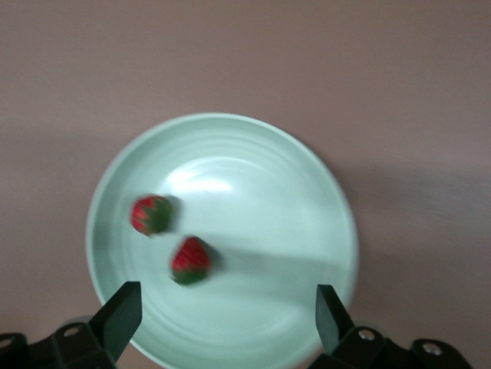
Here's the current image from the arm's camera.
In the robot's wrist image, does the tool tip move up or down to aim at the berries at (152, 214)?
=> It has to go up to point at the berries at (152, 214).
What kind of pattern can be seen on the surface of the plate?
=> Faint concentric rings
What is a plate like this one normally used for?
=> It is normally used for serving or holding food.
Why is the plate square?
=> The plate is actually round, not square.
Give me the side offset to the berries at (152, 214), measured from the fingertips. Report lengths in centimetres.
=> Close to 5.9 centimeters left.
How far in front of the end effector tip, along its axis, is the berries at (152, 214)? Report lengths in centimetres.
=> Approx. 5.4 centimeters.
